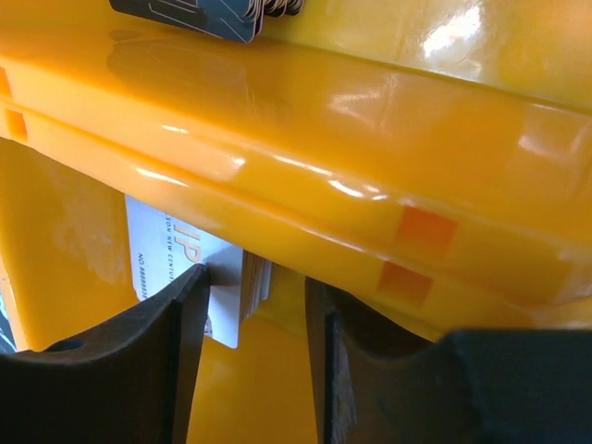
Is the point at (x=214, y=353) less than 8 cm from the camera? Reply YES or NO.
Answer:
NO
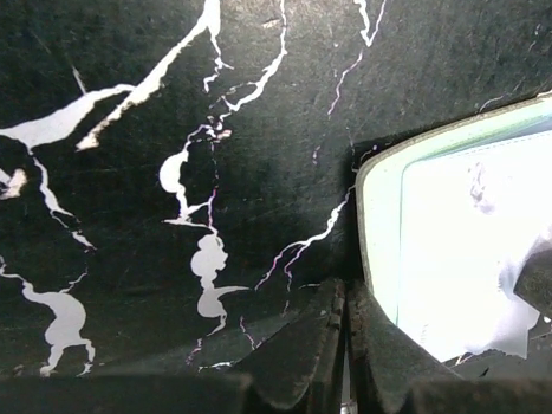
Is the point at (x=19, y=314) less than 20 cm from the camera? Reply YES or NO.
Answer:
YES
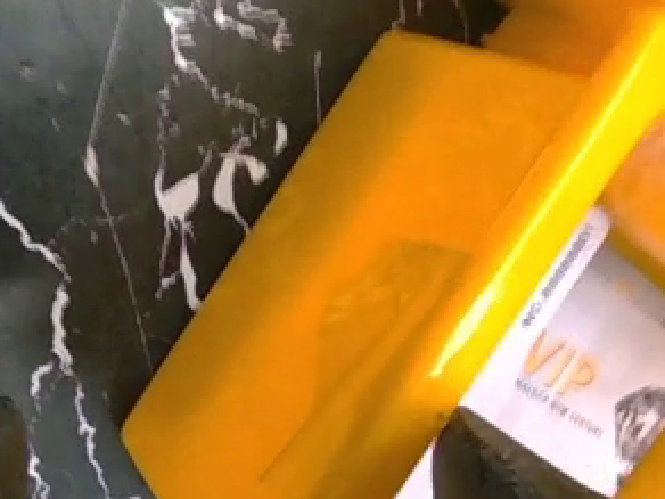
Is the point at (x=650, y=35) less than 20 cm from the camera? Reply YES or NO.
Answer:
YES
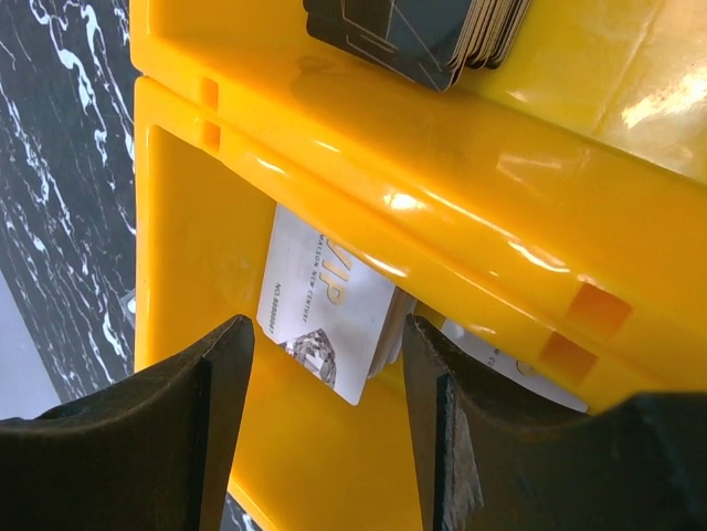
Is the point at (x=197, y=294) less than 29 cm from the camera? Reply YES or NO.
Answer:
YES
